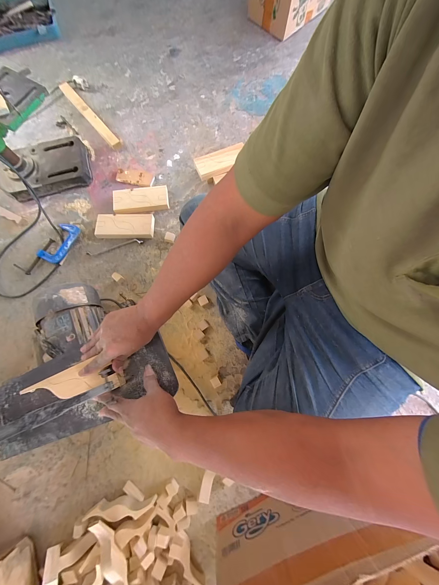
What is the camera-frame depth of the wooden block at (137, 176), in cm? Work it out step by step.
Edge pixels: (116, 174), (154, 180)
Actual size across the view: about 13.4 cm
Size in the image = sqrt((154 - 116)^2 + (180 - 174)^2) = 38 px
Focal length: about 210 px
Depth = focal length * actual size / size in the image = 210 * 13.4 / 38 = 74.1 cm
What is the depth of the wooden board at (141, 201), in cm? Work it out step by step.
Edge pixels: (112, 203), (168, 197)
Actual size across the view: about 18.8 cm
Size in the image = sqrt((168 - 112)^2 + (203 - 197)^2) = 56 px
Depth = focal length * actual size / size in the image = 210 * 18.8 / 56 = 70.5 cm
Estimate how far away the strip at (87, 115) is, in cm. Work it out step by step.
Edge pixels: (61, 84), (119, 147)
Actual size across the view: about 32.5 cm
Size in the image = sqrt((119 - 61)^2 + (147 - 84)^2) = 86 px
Depth = focal length * actual size / size in the image = 210 * 32.5 / 86 = 79.4 cm
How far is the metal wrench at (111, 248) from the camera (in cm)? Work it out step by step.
Edge pixels: (87, 255), (143, 240)
Actual size across the view: about 18.7 cm
Size in the image = sqrt((143 - 87)^2 + (255 - 240)^2) = 58 px
Depth = focal length * actual size / size in the image = 210 * 18.7 / 58 = 67.7 cm
